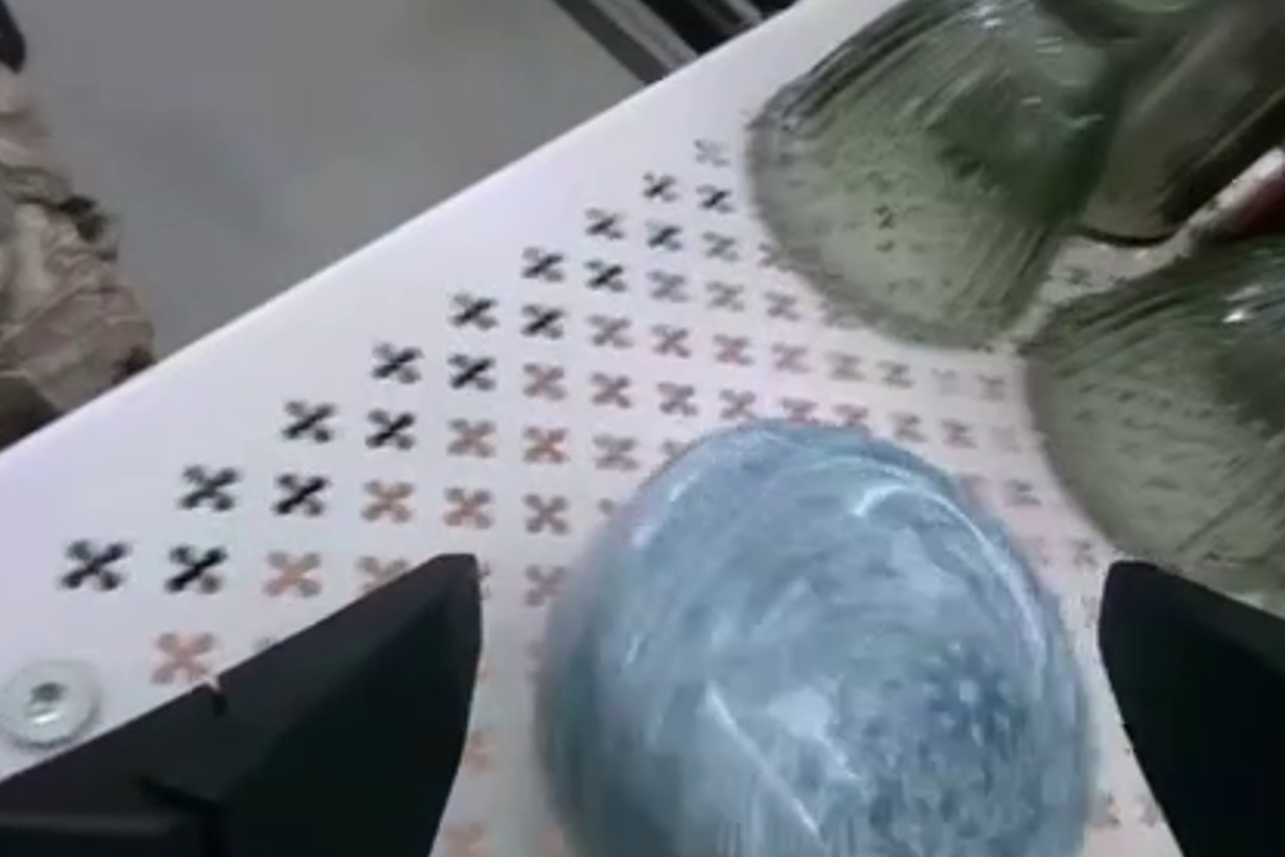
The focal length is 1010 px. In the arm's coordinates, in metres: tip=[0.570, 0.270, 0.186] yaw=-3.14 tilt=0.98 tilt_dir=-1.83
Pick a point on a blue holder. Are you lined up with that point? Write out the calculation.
Blue holder: pixel (806, 700)
Where the gripper would land, going straight down: (805, 606)
Offset right in the image ≈ -0.005 m
Offset up in the image ≈ -0.015 m
Image right, in the arm's axes = (cos(yaw), sin(yaw)) = (cos(-3.14), sin(-3.14)) = (-1.000, -0.002)
Image up, in the arm's axes = (-sin(yaw), cos(yaw)) = (0.002, -1.000)
Move = offset right × image right + offset up × image up = -0.005 × (-1.000, -0.002) + (-0.015) × (0.002, -1.000) = (0.005, 0.015) m
Goal = tip + move = (0.570, 0.270) + (0.005, 0.015) = (0.575, 0.285) m
Length of the move = √(0.005² + 0.015²) = 0.016 m
Lined up (within 0.02 m)? 0.016 < 0.02, so yes
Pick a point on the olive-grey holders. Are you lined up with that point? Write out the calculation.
Olive-grey holders: pixel (1178, 289)
Where the gripper would land, going straight down: (805, 606)
Offset right in the image ≈ 0.085 m
Offset up in the image ≈ 0.079 m
Image right, in the arm's axes = (cos(yaw), sin(yaw)) = (cos(-3.14), sin(-3.14)) = (-1.000, -0.002)
Image up, in the arm's axes = (-sin(yaw), cos(yaw)) = (0.002, -1.000)
Move = offset right × image right + offset up × image up = 0.085 × (-1.000, -0.002) + 0.079 × (0.002, -1.000) = (-0.085, -0.079) m
Goal = tip + move = (0.570, 0.270) + (-0.085, -0.079) = (0.485, 0.191) m
Length of the move = √((-0.085)² + (-0.079)²) = 0.116 m
Lined up (within 0.02 m)? 0.116 ≥ 0.02, so no
